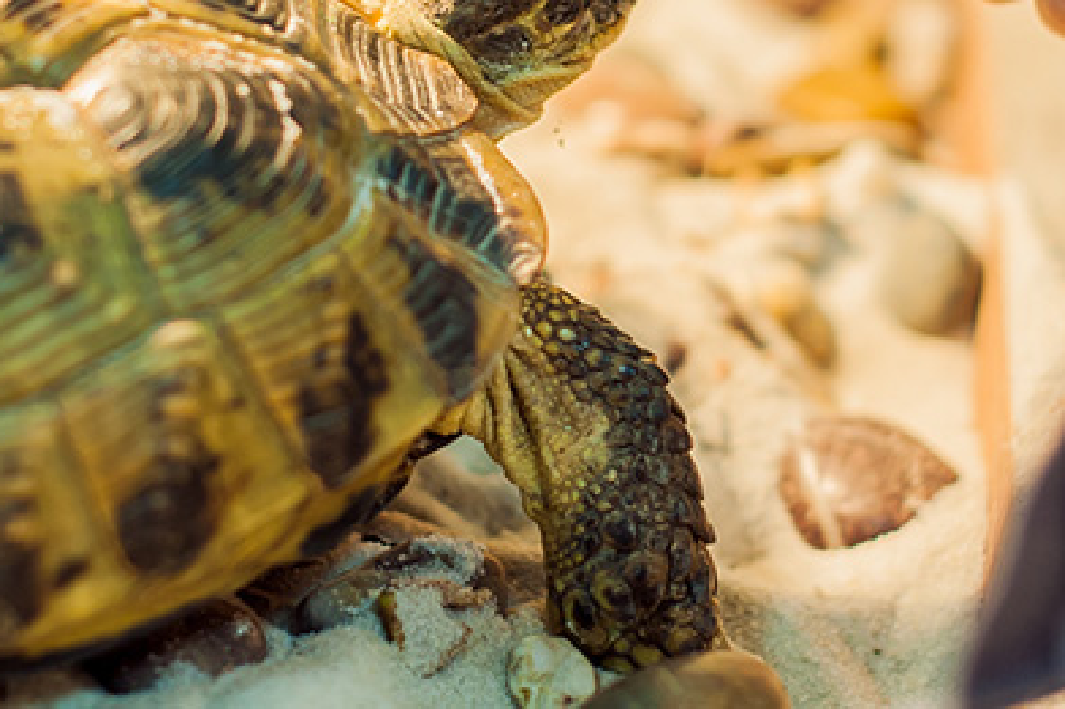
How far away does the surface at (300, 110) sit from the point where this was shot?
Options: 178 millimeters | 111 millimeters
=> 178 millimeters
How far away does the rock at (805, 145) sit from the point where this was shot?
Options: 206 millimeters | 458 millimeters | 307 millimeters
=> 307 millimeters
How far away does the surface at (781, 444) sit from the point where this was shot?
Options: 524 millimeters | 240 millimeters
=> 240 millimeters
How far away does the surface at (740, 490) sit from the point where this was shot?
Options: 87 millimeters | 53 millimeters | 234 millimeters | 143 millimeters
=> 234 millimeters
